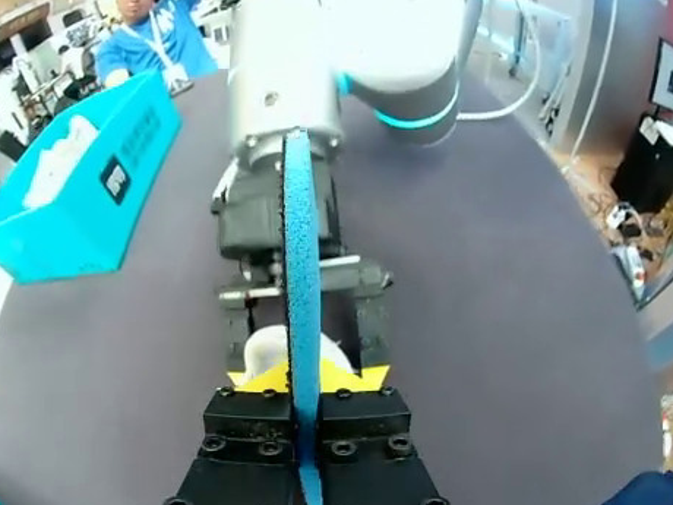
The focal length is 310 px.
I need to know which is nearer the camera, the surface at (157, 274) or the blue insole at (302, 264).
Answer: The blue insole at (302, 264).
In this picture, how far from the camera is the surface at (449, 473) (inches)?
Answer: Approximately 8 inches.
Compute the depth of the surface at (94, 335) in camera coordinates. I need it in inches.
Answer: Approximately 11 inches.
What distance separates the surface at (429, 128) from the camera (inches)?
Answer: Approximately 11 inches.
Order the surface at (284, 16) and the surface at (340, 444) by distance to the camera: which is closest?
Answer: The surface at (340, 444).
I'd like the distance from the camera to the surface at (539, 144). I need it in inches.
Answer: Approximately 16 inches.
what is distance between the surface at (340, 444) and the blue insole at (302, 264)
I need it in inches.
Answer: Approximately 2 inches.
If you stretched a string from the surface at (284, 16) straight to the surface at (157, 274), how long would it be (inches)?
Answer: Approximately 12 inches.
